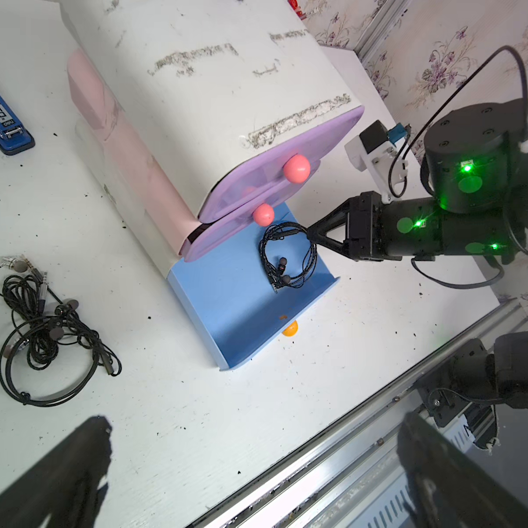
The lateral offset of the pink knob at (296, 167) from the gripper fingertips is 1.4 in right.
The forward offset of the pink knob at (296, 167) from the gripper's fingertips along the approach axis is 7.7 in.
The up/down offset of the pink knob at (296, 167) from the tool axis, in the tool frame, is 1.6 in up.
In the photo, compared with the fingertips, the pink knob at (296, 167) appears higher.
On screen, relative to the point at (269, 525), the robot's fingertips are higher.
